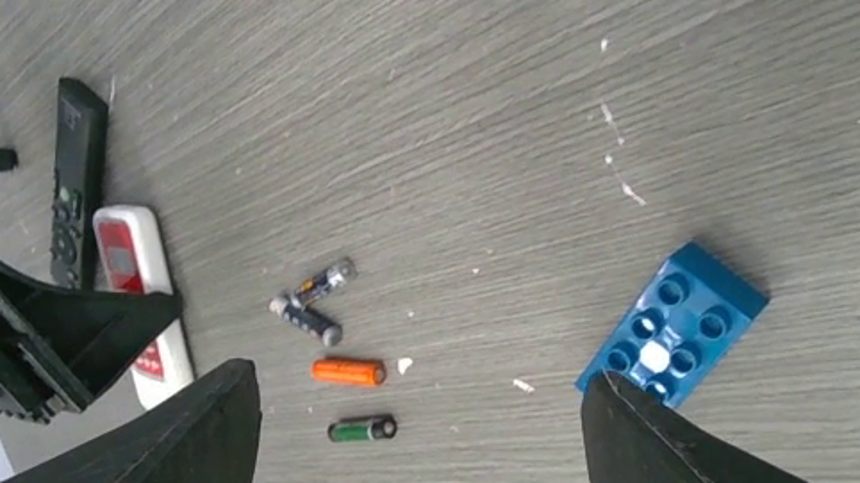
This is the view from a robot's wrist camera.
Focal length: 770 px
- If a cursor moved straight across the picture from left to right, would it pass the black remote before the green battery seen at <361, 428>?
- Yes
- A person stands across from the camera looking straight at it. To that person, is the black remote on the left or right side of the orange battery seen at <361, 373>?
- Right
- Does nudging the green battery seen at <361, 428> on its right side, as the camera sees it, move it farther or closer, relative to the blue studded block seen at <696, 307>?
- Farther
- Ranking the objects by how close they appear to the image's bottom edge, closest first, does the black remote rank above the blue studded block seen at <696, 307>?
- No
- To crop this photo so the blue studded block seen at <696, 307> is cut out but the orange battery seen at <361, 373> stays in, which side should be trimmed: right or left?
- Right
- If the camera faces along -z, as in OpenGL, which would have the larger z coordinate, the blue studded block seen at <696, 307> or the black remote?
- The blue studded block
